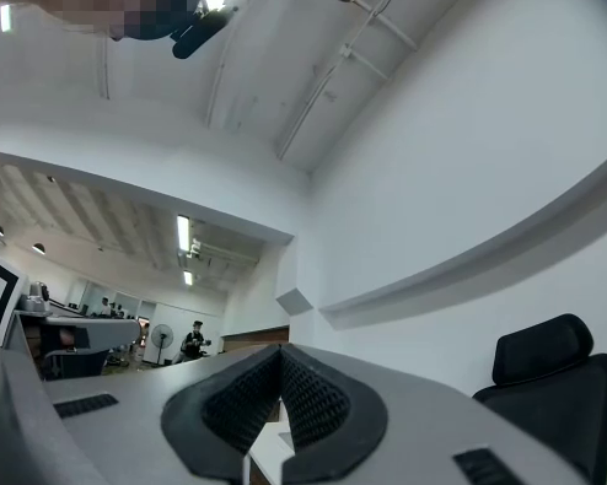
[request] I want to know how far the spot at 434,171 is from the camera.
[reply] 82.5 cm.
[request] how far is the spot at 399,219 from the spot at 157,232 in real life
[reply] 526.2 cm.
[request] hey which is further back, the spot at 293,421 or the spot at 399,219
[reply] The spot at 399,219.
